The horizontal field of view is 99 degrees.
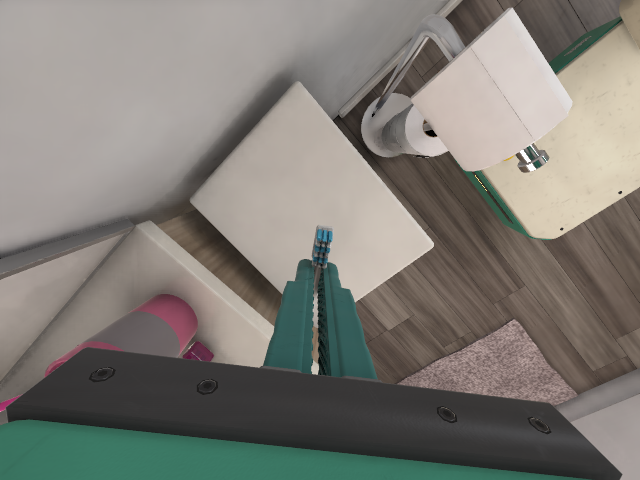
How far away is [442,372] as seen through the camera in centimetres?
115.4

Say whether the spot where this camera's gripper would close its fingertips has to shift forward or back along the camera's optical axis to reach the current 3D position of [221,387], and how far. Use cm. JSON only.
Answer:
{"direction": "back", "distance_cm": 14.2}

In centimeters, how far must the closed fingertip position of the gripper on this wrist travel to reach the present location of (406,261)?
16.2

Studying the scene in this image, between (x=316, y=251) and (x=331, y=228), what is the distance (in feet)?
0.06

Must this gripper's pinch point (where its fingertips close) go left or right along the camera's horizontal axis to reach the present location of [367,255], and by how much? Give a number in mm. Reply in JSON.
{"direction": "right", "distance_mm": 61}

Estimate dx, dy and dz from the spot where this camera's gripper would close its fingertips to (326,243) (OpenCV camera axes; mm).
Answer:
(7, -25, -31)

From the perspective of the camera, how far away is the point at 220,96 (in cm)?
23.7

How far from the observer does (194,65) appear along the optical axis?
0.590 ft

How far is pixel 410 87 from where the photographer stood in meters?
0.84

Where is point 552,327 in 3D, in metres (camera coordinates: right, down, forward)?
(0.887, 0.334, 1.038)

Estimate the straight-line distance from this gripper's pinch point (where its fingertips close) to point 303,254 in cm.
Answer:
13.6

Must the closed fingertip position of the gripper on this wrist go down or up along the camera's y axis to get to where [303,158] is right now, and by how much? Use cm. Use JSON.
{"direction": "up", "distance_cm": 11.8}

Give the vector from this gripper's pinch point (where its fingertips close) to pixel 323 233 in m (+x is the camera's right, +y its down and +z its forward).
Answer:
(0.005, -0.031, -0.032)

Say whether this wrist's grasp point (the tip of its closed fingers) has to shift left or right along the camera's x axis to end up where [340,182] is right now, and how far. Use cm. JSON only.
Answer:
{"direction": "right", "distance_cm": 2.6}

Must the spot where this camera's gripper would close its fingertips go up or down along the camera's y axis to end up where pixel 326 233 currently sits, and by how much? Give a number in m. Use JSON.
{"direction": "up", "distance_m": 0.031}

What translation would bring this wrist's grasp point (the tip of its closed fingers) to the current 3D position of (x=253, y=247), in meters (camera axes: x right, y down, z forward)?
(-0.081, -0.018, 0.139)

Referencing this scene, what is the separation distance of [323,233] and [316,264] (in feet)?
0.08

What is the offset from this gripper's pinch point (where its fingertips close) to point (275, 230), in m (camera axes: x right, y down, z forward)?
(-0.052, -0.039, 0.128)

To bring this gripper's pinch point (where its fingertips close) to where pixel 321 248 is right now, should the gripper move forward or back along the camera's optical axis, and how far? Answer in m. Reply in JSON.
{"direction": "back", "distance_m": 0.031}
